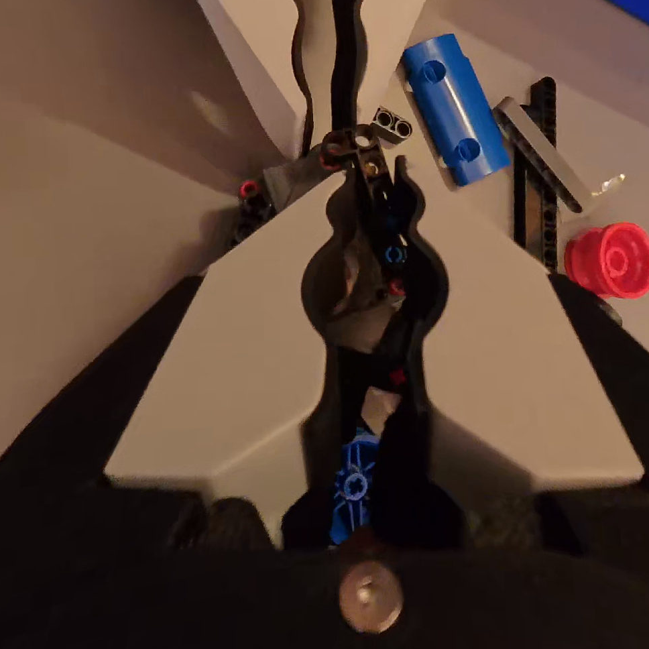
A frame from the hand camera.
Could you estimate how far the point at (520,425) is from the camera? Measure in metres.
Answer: 0.071 metres.
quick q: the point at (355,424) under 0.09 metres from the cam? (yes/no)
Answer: No.
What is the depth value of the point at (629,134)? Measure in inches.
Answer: 8.9 inches.
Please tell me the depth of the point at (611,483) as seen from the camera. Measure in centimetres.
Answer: 6.5 centimetres.
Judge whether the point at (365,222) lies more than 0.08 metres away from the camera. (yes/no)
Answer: Yes.
